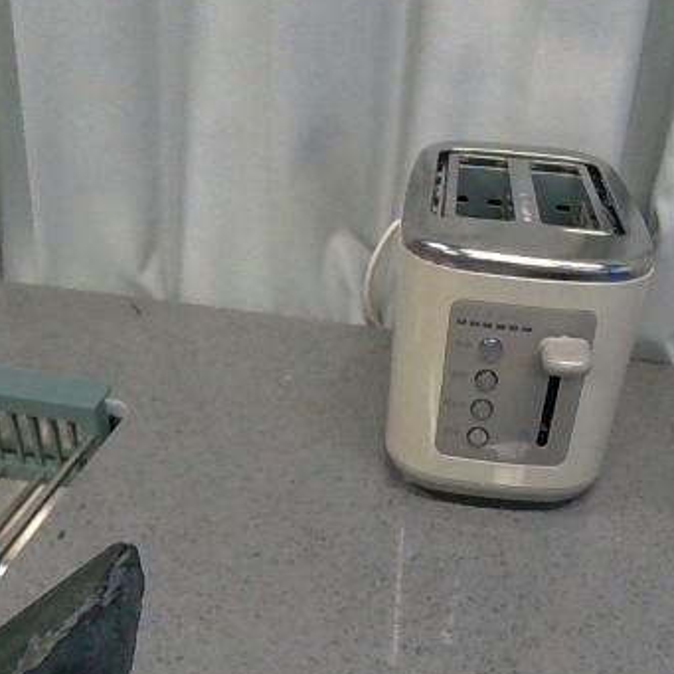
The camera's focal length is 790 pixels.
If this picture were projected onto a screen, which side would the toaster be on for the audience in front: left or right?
Right

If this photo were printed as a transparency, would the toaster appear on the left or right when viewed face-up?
Right

